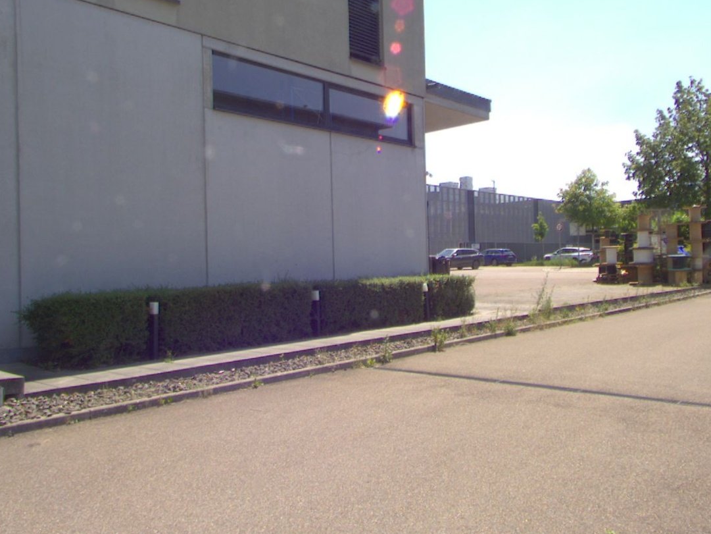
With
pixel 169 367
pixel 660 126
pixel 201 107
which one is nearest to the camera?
pixel 169 367

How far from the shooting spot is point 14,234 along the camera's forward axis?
330 inches

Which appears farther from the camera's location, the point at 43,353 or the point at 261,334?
the point at 261,334

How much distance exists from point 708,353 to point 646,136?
31.3 m

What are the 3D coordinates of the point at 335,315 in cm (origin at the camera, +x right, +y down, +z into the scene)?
(-35, 78, 1087)

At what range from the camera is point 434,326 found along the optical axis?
10.6 m

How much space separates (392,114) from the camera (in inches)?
583

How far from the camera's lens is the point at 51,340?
8.06 m

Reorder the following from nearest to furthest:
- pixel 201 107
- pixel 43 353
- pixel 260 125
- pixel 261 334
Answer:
1. pixel 43 353
2. pixel 261 334
3. pixel 201 107
4. pixel 260 125

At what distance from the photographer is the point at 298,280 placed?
10.4 m

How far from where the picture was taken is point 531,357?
9.27 meters

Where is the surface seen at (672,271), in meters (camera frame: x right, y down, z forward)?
(11.78, 0.17, 24.07)

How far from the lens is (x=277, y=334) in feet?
32.9

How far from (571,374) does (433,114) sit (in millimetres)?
9876

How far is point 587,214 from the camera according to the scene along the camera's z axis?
150 feet

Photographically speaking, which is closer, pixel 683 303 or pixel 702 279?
pixel 683 303

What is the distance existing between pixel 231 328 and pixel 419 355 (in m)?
2.83

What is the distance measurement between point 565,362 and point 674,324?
223 inches

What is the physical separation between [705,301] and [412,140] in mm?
10674

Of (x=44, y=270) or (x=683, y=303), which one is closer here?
(x=44, y=270)

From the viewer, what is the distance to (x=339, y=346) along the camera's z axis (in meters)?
9.54

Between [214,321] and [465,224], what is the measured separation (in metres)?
72.1

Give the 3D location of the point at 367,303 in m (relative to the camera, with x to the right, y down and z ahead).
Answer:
(0.22, 0.63, 11.50)
